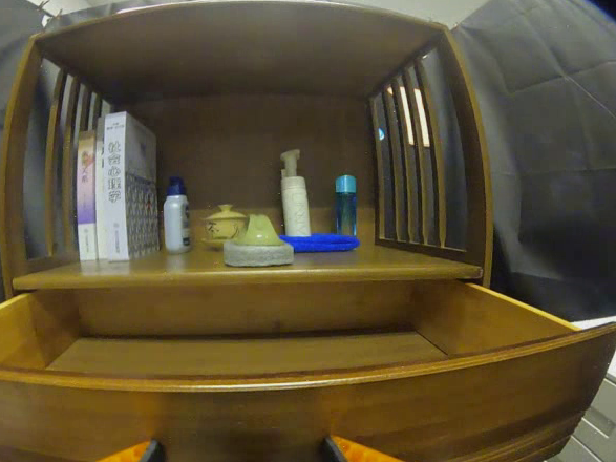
**Question:** What distance is the blue cloth at pixel (321, 242) from the camera at? Measure in m. Just the number.
**Answer:** 0.525

**Question:** What distance is the slim blue bottle at pixel (345, 204) from the camera at? Measure in m. Just the number.
**Answer:** 0.598

**Question:** What distance is the small yellowish lidded pot at pixel (222, 223) from the camera at? Measure in m. Just the number.
**Answer:** 0.534

**Question:** What distance is the countertop at pixel (418, 268) from the camera at? Measure in m. Just the number.
**Answer:** 0.360

**Question:** What distance is the spot at (230, 198) from the camera at? Measure in m. Just the number.
**Answer:** 0.660

**Question:** What distance is the blue cap at pixel (177, 188) from the camera at? Measure in m. Just the number.
**Answer:** 0.521

